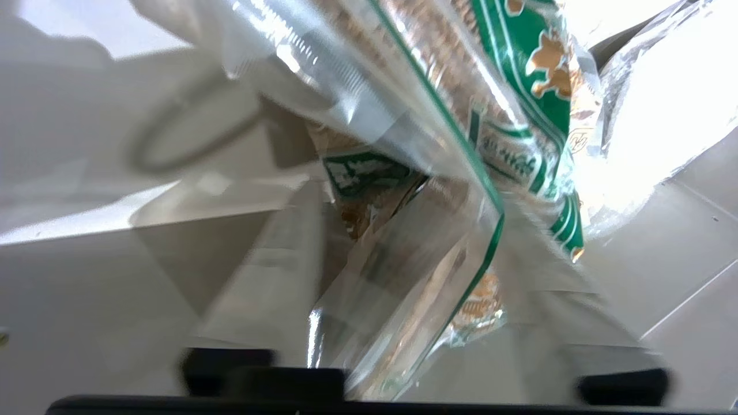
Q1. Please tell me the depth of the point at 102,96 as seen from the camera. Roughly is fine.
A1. Around 13 cm.

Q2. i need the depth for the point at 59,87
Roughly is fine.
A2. Somewhere near 12 cm.

